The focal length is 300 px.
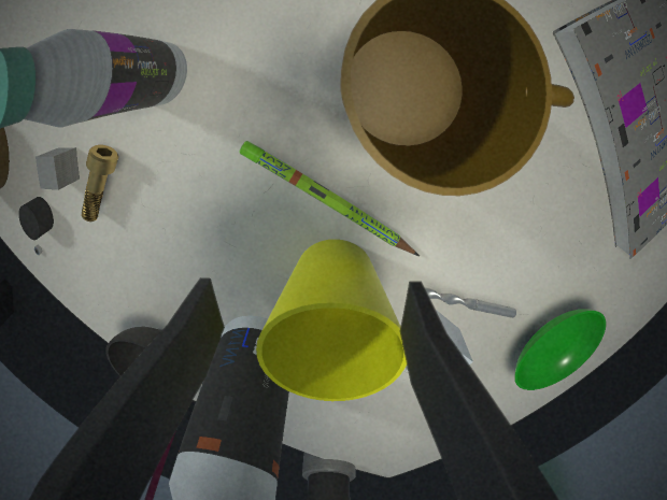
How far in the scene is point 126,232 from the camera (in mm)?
214

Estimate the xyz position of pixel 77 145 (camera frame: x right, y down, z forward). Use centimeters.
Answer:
(-20.8, -8.4, 17.5)

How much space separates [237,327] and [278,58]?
204 millimetres

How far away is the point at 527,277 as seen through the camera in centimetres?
22.8

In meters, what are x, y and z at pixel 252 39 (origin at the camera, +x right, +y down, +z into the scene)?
(-0.049, -0.127, 0.148)

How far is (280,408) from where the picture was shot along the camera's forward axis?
196 mm

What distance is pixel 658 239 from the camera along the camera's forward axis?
20.4 centimetres

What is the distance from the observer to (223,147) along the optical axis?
182 millimetres

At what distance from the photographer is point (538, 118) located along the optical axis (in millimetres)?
88

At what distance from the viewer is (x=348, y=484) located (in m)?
0.39

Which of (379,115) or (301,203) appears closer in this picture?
(379,115)

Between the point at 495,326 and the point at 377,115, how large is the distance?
21.9 centimetres

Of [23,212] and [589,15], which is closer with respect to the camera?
[589,15]

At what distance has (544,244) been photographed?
0.695ft

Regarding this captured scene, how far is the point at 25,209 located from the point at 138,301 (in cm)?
15.2

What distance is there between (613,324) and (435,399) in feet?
1.29

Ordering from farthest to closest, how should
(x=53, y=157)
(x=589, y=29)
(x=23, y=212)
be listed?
(x=23, y=212) → (x=53, y=157) → (x=589, y=29)
